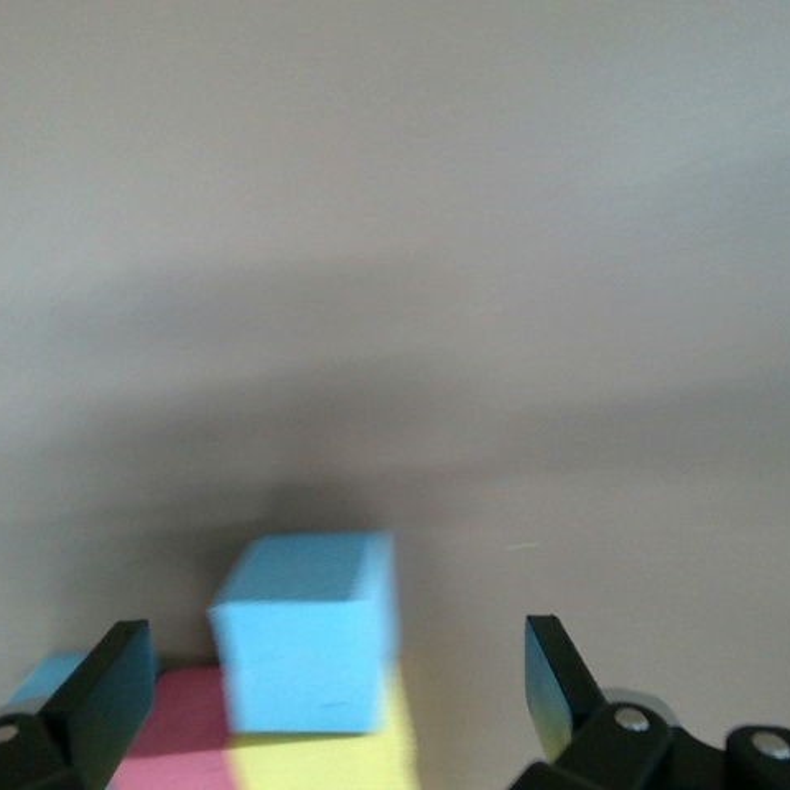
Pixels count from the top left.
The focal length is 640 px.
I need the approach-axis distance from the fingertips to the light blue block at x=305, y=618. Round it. 3 inches
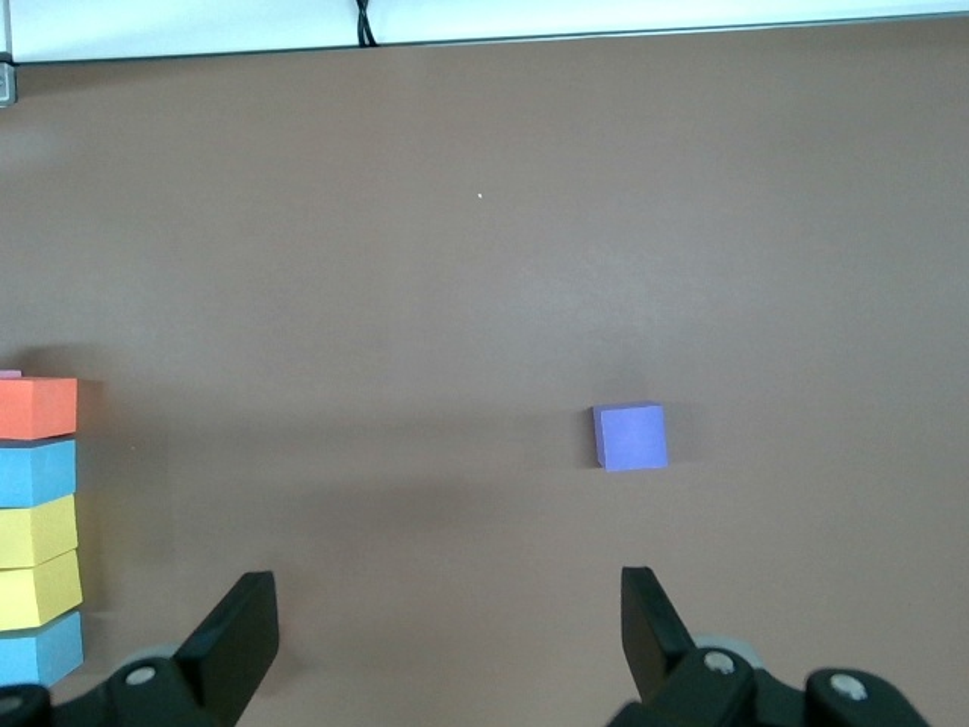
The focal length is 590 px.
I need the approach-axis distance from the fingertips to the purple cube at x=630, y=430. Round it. 16 inches
